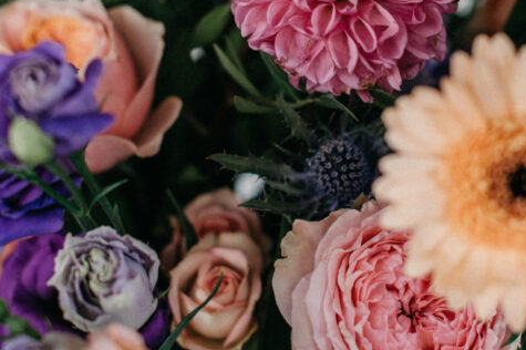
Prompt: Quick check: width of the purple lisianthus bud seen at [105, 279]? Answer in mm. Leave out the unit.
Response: 38

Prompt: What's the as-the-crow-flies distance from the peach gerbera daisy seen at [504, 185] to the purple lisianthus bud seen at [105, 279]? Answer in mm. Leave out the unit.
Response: 149

